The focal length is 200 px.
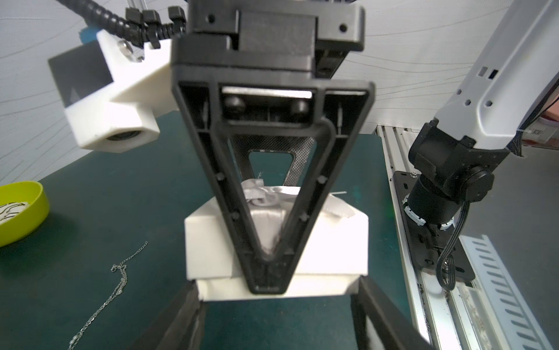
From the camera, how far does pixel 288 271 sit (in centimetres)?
7.5

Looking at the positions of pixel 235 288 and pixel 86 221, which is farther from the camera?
pixel 86 221

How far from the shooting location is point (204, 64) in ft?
0.191

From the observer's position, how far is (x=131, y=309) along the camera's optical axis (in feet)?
0.788

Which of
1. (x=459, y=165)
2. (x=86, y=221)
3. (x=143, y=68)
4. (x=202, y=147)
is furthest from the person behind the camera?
(x=86, y=221)

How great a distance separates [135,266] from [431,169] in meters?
0.430

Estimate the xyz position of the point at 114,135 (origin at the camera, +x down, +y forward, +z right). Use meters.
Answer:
(-0.015, 0.095, -0.079)

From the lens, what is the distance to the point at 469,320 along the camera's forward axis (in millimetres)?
226

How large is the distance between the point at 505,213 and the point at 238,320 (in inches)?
18.02

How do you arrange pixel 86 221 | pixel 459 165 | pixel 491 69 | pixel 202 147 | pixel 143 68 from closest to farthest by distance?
pixel 202 147 → pixel 143 68 → pixel 491 69 → pixel 459 165 → pixel 86 221

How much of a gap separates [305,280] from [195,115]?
7.4cm

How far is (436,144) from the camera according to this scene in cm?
25.3

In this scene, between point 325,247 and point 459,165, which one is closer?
point 325,247

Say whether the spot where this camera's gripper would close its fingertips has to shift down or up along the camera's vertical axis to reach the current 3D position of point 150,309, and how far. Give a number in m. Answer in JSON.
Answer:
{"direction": "down", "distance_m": 0.111}

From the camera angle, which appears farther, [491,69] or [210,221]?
[491,69]

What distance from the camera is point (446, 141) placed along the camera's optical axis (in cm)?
24.2

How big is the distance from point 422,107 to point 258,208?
62.5 cm

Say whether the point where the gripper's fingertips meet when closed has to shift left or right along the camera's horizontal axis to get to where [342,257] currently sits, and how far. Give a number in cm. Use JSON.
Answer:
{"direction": "right", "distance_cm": 2.7}

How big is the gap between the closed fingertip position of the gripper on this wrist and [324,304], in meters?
0.189

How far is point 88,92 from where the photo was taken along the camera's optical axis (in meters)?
0.086

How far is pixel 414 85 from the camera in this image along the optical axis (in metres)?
0.503

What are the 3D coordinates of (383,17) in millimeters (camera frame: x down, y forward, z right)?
(-320, 440, 241)

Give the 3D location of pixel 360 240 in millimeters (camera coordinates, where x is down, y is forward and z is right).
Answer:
(28, 81, 35)

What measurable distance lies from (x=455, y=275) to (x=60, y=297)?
0.510 meters

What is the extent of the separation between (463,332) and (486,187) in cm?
15.5

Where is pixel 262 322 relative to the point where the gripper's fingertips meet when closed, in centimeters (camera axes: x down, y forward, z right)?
(11.6, 13.3, -1.6)

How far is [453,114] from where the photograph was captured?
0.229 m
